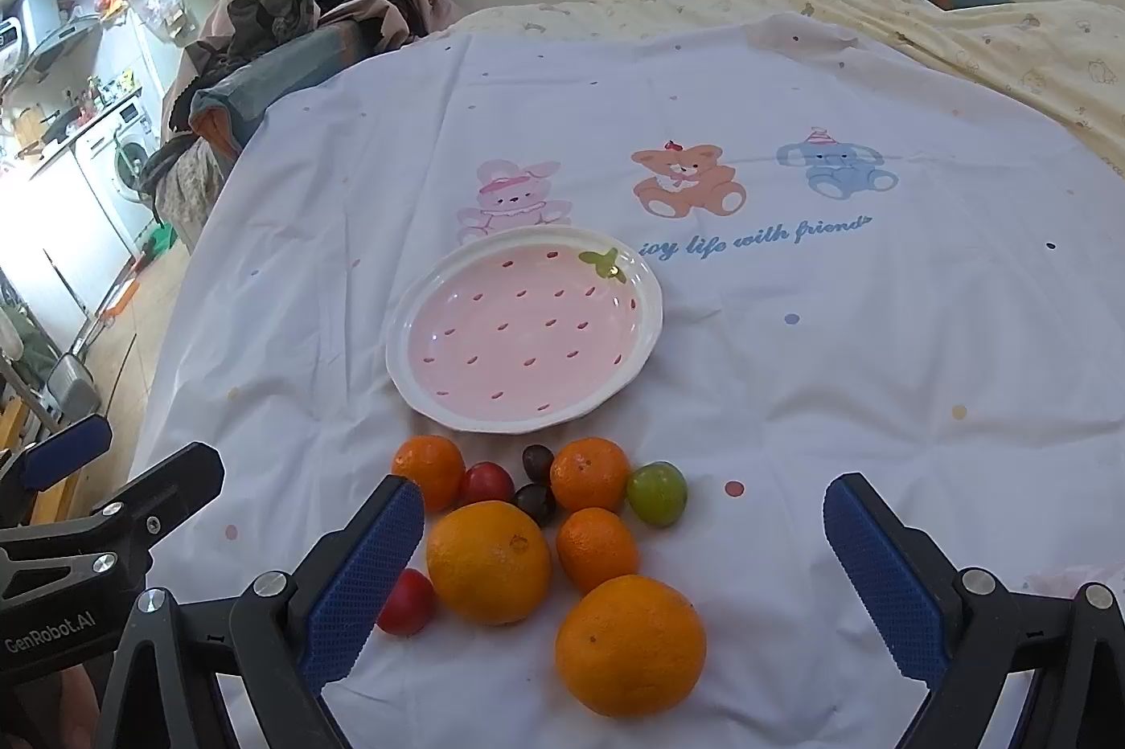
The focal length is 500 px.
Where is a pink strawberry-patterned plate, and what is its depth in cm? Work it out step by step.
Location: (529, 325)
Endpoints: (388, 369), (659, 288)
Size in the image = sqrt((659 - 388)**2 + (369 - 288)**2) = 283 px
Real size ~ 19.6 cm
Distance = focal length * real size / size in the image = 500 * 19.6 / 283 = 34.6 cm
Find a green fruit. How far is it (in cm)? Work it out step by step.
Location: (654, 488)
Endpoints: (629, 504), (686, 486)
Size in the image = sqrt((686 - 629)**2 + (504 - 486)**2) = 60 px
Real size ~ 3.0 cm
Distance = focal length * real size / size in the image = 500 * 3.0 / 60 = 25.0 cm
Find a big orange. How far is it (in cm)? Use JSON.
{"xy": [632, 644], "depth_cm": 16.2}
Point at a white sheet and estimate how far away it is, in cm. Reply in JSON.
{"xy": [1012, 346], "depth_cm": 27.6}
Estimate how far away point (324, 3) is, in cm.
89.0
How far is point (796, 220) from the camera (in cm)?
40.2
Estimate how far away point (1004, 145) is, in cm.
46.6
